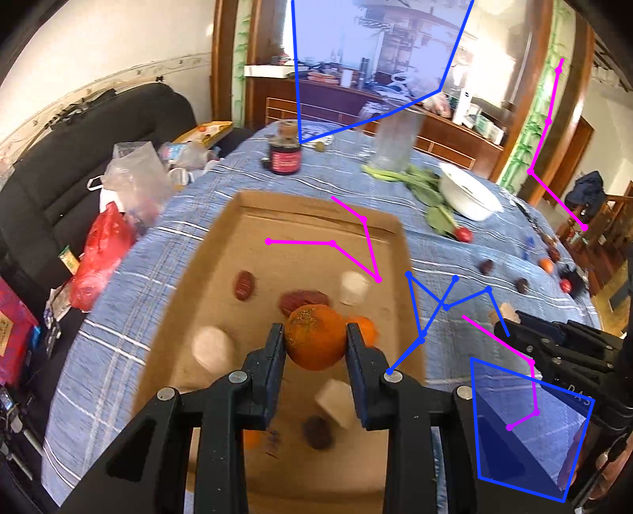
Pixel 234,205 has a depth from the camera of 27 cm.
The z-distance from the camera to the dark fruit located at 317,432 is 15 cm.
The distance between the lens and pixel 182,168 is 74 cm.
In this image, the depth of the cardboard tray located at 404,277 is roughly 24 cm.
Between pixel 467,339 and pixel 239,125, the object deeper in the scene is pixel 239,125.
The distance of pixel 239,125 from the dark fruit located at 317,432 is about 152 cm.
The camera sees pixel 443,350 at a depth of 21 cm.
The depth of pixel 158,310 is 20 cm.
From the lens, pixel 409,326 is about 21 cm away.
